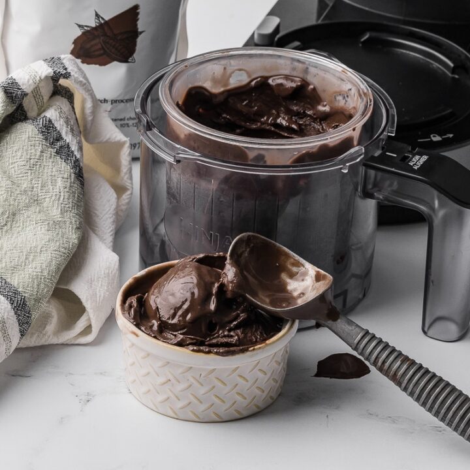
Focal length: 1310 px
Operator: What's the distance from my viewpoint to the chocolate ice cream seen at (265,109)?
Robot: approximately 759 mm
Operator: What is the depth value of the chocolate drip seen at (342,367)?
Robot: approximately 707 mm
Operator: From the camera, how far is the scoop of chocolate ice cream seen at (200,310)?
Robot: approximately 655 mm
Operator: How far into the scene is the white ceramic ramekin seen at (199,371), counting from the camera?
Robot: approximately 646 mm
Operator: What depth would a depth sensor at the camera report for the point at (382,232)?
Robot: approximately 822 mm
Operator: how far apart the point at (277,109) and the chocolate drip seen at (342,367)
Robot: approximately 156 mm
